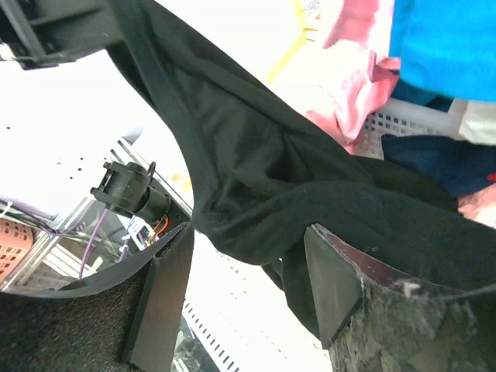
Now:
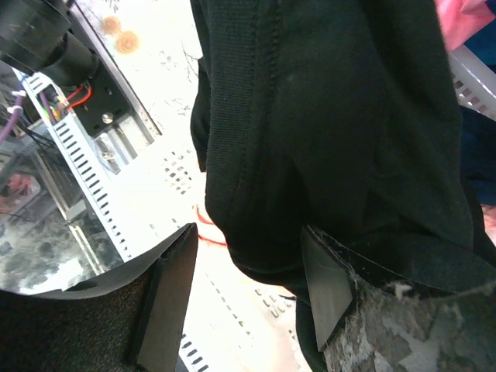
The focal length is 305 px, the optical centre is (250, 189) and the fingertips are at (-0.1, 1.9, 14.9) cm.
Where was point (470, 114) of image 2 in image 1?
[423, 138]
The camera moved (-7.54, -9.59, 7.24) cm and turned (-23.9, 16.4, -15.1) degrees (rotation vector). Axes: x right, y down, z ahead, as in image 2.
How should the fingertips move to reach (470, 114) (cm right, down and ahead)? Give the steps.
In image 1: (423, 138)
Lens distortion: small
Without the rotation = (423, 138) rotated by (23.9, -16.4, 15.1) degrees = (360, 45)
Shift in x = 360 - 470 = -110 px
Pixels from centre = 360 - 250 = 110 px
Depth = (focal length * move right - pixels from centre * move ahead) / shift = (305 * (-7.54) - 110 * 7.24) / (-110) = (-2299.7 - 796.4) / (-110) = -3096.1 / (-110) = 28.1 cm
Right of the camera ~ 20.6 cm
Down from the camera ~ -7.1 cm
From the fingertips = (right, down, depth) - fingertips = (20.6, -7.1, 28.1) - (-0.1, 1.9, 14.9) = (20.7, -9.0, 13.2) cm
Between the fingers? no
